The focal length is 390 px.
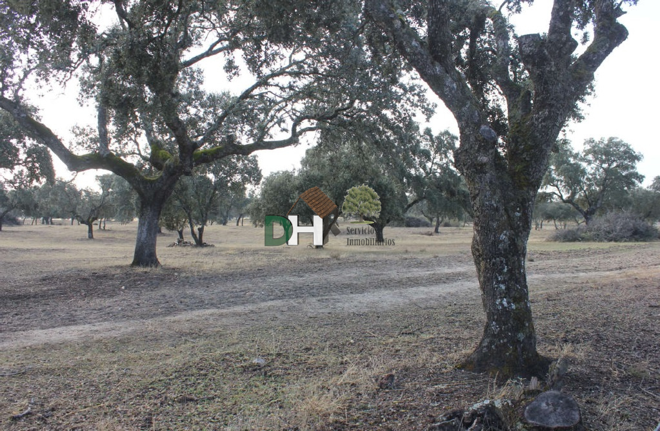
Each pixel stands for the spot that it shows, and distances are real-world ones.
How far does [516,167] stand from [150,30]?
917cm

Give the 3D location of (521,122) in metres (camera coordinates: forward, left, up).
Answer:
(4.56, -2.25, 1.09)

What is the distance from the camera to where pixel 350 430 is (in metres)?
3.18

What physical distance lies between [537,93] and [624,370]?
10.7 feet

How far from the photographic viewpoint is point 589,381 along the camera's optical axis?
4027 millimetres

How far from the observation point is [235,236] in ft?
141

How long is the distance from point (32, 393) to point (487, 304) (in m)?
4.87

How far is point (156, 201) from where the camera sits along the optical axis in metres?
13.8

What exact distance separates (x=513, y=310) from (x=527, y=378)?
70 cm

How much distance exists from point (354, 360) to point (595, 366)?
2.76 m

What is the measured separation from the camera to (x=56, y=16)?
8797 mm

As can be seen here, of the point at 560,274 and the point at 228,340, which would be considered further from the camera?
the point at 560,274

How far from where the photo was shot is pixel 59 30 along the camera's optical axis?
9148 mm

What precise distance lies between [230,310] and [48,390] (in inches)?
155

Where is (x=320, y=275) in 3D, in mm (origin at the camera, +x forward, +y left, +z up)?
(12781, 297, -1960)

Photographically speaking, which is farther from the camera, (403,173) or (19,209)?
(19,209)

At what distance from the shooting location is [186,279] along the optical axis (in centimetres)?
1178

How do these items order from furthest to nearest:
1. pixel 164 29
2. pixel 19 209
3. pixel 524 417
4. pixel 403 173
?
1. pixel 19 209
2. pixel 403 173
3. pixel 164 29
4. pixel 524 417

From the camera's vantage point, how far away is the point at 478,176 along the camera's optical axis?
4426 mm

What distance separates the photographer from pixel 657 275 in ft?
36.9

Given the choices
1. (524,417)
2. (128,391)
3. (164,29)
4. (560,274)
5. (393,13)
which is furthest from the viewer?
(560,274)

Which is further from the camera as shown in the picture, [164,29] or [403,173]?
[403,173]

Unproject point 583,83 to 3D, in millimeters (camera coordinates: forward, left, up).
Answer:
(4578, -2983, 1552)
